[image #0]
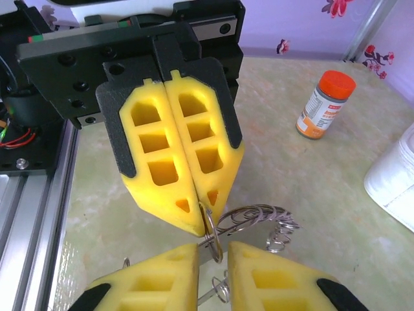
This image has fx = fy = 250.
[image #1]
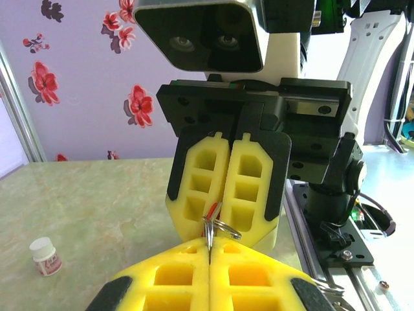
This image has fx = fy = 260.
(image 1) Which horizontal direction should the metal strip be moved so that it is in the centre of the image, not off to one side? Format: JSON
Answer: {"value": "right"}
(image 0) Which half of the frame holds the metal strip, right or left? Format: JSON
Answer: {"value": "right"}
